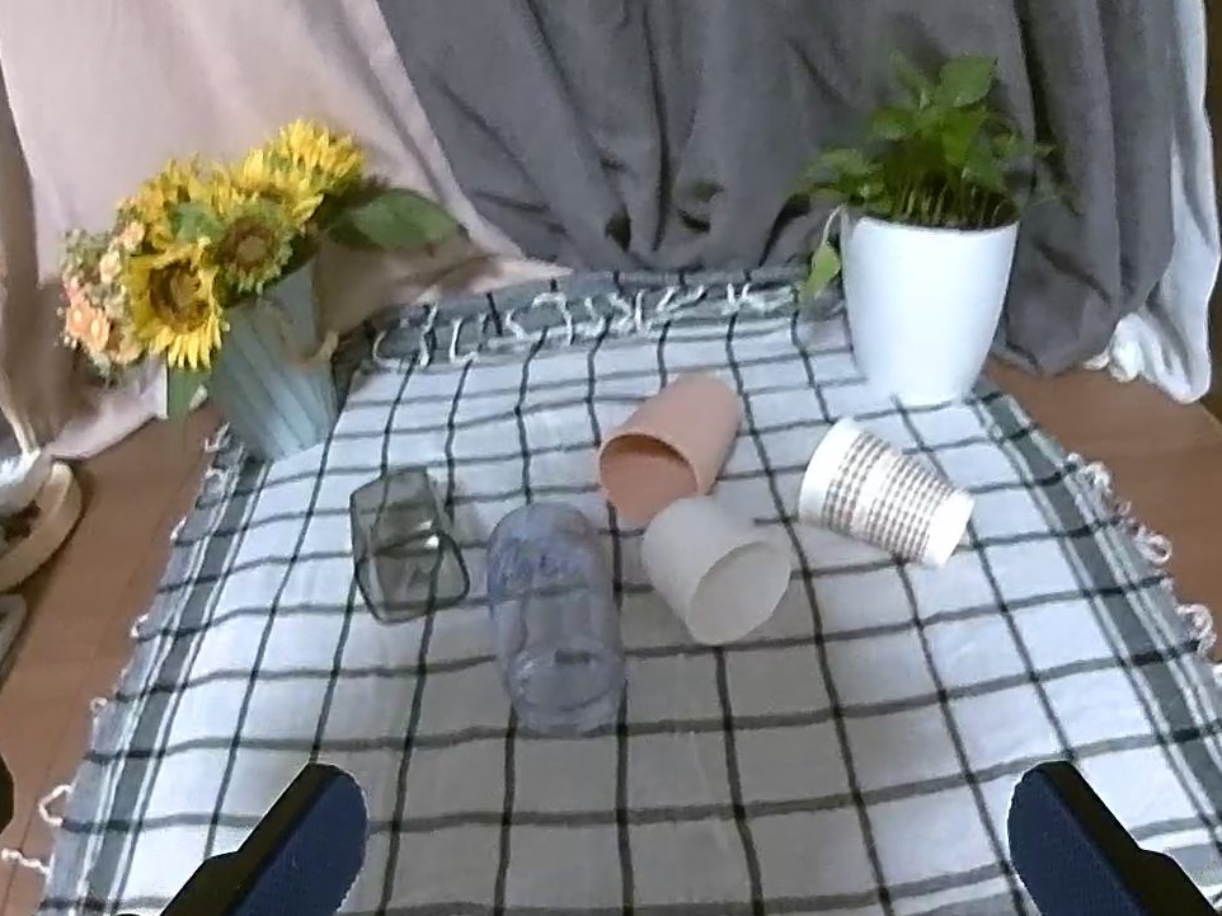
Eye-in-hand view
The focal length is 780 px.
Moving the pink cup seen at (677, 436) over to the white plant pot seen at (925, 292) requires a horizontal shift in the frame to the right.
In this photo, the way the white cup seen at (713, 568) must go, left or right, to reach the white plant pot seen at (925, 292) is right.
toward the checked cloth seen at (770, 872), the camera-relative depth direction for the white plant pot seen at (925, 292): closer
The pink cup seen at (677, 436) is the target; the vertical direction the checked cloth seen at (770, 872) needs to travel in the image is up.
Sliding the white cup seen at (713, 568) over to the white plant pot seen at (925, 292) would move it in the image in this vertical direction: up.
